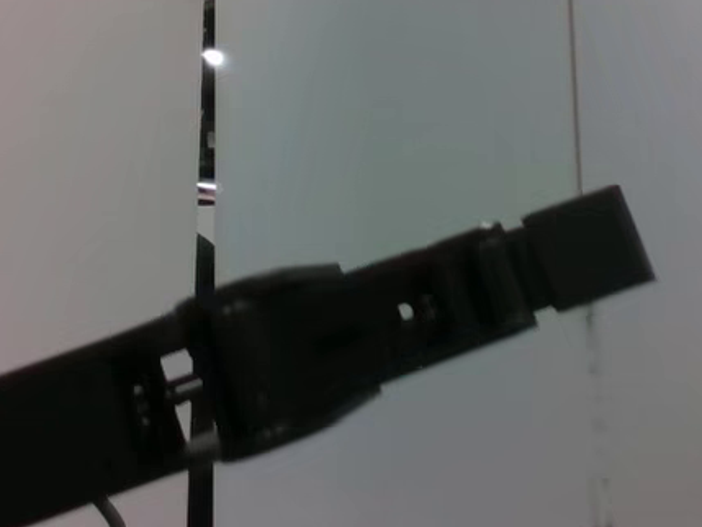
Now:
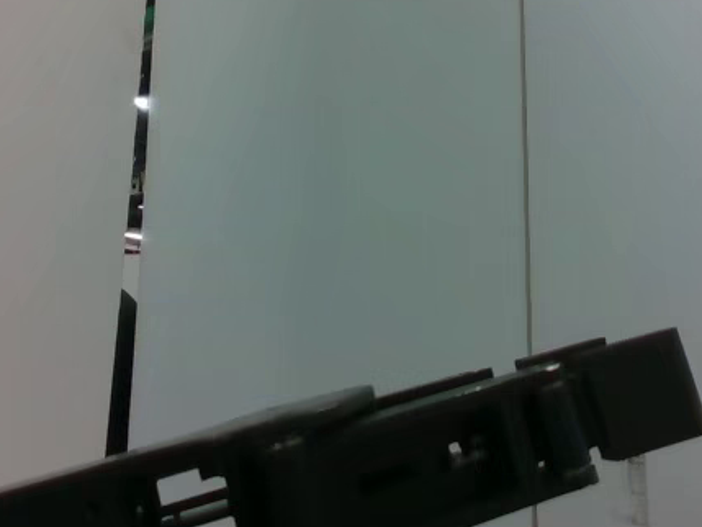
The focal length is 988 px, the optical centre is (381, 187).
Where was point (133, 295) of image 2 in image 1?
[210, 239]
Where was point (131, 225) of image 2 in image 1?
[204, 175]
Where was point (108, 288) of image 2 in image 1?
[182, 234]
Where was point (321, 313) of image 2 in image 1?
[385, 251]
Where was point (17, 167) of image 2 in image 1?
[93, 126]
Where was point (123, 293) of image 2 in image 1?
[199, 237]
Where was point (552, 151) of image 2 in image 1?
[600, 81]
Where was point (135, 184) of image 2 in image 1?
[204, 139]
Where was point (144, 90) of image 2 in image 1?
[209, 44]
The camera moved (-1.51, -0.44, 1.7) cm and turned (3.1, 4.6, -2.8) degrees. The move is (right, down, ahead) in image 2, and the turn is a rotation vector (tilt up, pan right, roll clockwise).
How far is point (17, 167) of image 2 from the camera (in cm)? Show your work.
Same point in image 1: (93, 126)
Lens distortion: small
Without the rotation = (93, 126) rotated by (-3.1, -4.6, 2.8) degrees = (8, 162)
Parallax in x = 8 - 17 = -9 px, too small to triangulate
Depth: about 76.5 cm
